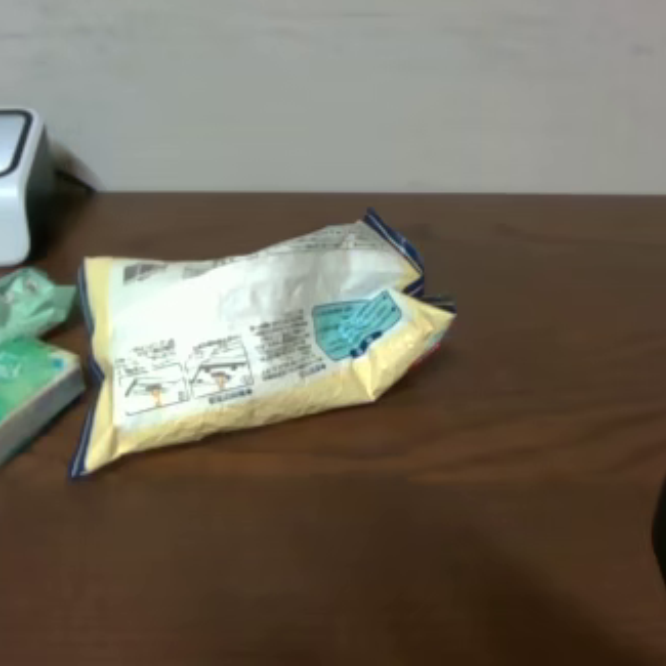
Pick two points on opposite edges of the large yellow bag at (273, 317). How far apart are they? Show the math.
Real size ≈ 17.9 cm
Endpoints: (93, 364), (423, 280)
Size in pixels = √((423 - 93)² + (364 - 280)²) = 341 px
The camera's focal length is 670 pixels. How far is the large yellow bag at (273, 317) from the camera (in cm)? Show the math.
Depth = focal length · real size / size in pixels = 670 · 17.9 / 341 = 35.2 cm
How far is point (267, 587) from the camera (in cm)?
26.5
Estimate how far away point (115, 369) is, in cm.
31.9
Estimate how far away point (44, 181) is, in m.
0.522
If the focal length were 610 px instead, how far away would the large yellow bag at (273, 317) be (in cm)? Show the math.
Depth = focal length · real size / size in pixels = 610 · 17.9 / 341 = 32.0 cm
